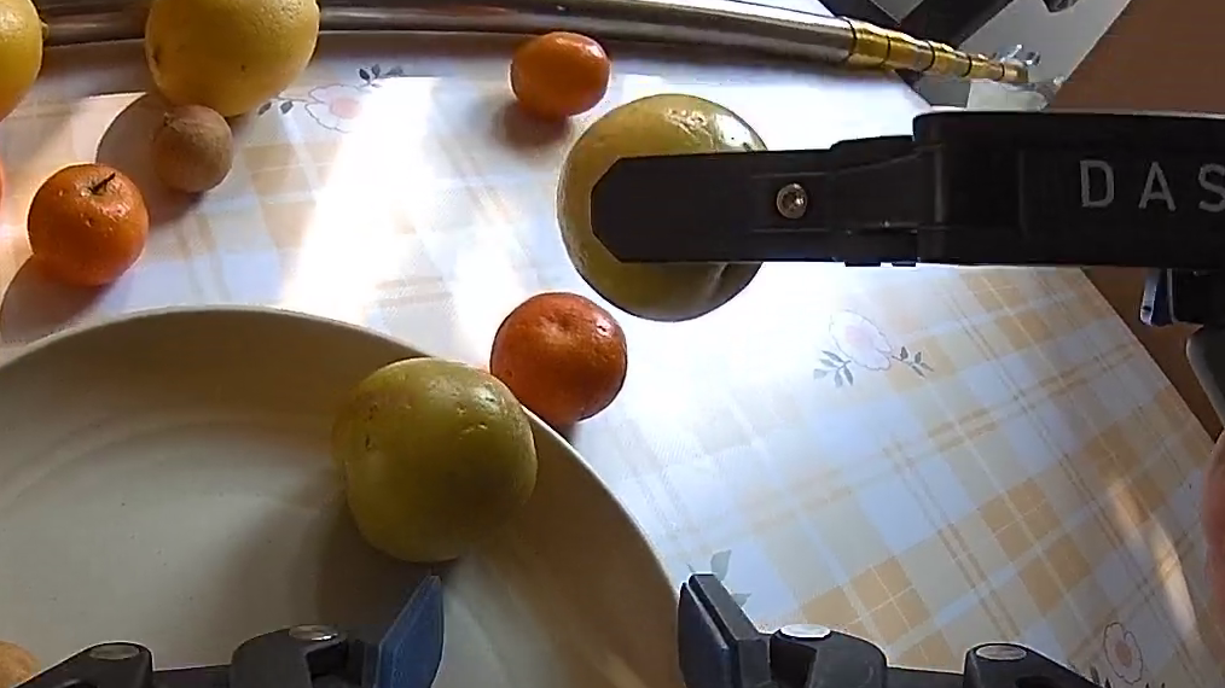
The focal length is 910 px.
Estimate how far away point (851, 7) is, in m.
0.959
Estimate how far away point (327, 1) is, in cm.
32.4
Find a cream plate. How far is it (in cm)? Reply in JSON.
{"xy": [91, 480], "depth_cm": 18.9}
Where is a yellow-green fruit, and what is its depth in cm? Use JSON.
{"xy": [441, 459], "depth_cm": 18.8}
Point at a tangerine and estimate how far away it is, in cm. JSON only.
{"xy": [558, 356], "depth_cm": 24.2}
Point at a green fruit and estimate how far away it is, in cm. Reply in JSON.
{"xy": [659, 143], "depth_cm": 15.9}
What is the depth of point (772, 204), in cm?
13.7
